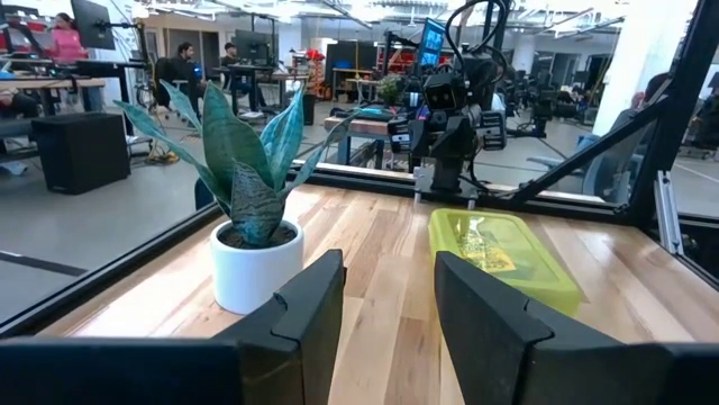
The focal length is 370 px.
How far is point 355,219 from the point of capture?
63.4cm

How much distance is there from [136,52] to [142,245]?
14.323 ft

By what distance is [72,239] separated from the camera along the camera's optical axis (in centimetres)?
210.9

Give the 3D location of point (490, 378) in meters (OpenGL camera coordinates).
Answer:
(0.026, -0.035, -0.072)

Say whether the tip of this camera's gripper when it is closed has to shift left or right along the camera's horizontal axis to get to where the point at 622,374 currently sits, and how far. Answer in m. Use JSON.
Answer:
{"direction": "right", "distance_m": 0.020}

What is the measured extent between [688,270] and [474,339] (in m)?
0.65

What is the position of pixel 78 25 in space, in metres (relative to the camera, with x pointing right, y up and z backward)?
(-2.336, 1.482, -2.962)

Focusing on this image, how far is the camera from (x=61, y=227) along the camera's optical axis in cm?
222.0

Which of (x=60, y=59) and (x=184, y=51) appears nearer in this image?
(x=60, y=59)

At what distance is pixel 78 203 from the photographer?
2.61m

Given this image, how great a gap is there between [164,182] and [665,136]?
3.36 metres

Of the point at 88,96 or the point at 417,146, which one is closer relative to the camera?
the point at 417,146

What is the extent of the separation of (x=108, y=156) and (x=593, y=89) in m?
4.86

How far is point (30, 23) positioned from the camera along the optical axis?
2.90m

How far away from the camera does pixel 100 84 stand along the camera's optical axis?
3.08 meters

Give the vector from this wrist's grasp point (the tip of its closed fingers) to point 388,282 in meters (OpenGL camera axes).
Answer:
(0.022, -0.076, -0.342)

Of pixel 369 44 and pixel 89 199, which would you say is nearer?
pixel 89 199

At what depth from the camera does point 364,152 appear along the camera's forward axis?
1993mm

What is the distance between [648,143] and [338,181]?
577 millimetres

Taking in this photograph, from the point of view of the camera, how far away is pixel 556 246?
57.9 cm

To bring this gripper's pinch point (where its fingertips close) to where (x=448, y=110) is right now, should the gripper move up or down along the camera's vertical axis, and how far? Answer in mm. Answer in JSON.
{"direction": "up", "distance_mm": 173}

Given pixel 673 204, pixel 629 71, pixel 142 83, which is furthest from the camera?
pixel 142 83

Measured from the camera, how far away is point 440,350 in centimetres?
34.3

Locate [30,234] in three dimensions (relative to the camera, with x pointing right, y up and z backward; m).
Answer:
(-1.948, -0.170, -2.118)

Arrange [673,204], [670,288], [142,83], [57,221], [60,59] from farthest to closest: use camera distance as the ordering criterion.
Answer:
1. [142,83]
2. [60,59]
3. [57,221]
4. [673,204]
5. [670,288]

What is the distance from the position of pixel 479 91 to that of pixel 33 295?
2035 millimetres

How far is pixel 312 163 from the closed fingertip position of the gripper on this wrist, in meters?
0.25
